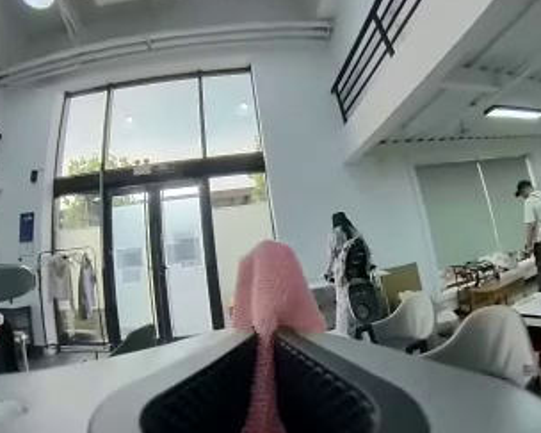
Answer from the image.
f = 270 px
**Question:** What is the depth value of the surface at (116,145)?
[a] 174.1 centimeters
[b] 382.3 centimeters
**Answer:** b

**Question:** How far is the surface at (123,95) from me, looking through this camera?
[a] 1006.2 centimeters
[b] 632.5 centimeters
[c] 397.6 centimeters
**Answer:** c

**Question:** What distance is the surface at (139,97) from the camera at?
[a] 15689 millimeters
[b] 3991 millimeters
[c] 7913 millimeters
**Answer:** b

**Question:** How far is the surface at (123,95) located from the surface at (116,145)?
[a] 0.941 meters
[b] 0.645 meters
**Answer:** a

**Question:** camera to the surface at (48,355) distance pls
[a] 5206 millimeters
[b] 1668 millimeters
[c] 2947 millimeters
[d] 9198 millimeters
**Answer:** c

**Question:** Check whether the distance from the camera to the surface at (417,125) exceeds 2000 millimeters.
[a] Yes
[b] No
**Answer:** a

